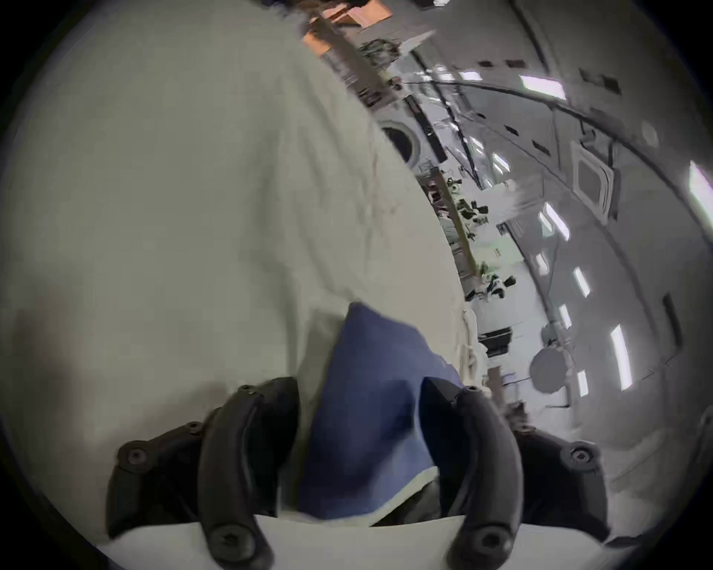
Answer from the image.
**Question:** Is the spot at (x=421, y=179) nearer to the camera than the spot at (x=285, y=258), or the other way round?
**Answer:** spot at (x=285, y=258)

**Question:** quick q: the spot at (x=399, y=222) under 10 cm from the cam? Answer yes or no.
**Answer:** No.

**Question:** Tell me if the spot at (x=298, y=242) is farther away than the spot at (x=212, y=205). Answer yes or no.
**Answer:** Yes.

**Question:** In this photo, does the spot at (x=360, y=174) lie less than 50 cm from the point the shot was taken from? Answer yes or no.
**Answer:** Yes.

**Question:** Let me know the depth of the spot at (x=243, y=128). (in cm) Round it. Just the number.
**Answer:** 11

